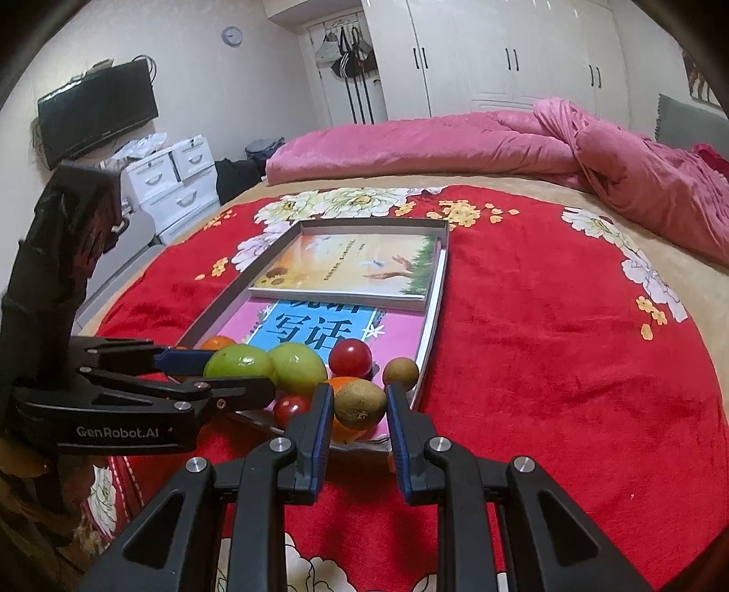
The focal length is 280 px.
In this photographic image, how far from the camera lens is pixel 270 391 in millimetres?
148

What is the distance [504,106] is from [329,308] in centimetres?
261.6

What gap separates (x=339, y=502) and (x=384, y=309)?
174mm

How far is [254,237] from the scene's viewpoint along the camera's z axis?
1.469ft

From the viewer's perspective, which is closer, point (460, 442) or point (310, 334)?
point (460, 442)

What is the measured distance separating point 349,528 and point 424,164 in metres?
0.72

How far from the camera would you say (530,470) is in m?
0.06

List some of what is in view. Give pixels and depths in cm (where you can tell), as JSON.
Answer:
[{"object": "small red tomato", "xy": [292, 408]}, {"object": "brown longan", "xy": [359, 405], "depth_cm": 11.0}]

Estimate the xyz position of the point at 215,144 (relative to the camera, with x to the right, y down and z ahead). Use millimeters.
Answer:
(-1124, -1344, 1623)

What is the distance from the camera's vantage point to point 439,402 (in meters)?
0.18

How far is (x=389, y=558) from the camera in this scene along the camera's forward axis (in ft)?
0.36

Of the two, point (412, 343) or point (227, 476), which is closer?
point (227, 476)

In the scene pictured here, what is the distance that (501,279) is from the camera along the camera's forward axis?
0.26 m

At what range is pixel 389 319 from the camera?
0.25m

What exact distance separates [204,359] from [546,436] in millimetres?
239

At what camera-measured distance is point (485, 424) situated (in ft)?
0.53

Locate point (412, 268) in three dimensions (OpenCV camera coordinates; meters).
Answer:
(0.054, -0.054, 0.294)

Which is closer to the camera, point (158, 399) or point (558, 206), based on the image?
point (158, 399)
